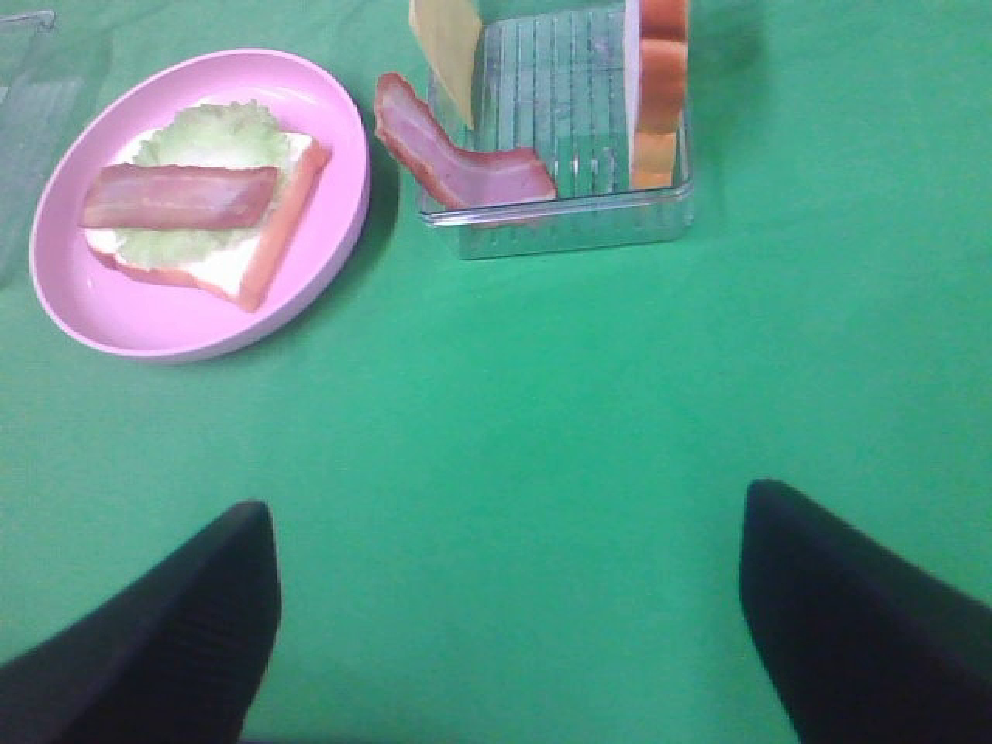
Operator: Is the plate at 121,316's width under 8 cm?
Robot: No
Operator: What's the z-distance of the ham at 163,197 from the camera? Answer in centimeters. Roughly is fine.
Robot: About 43 cm
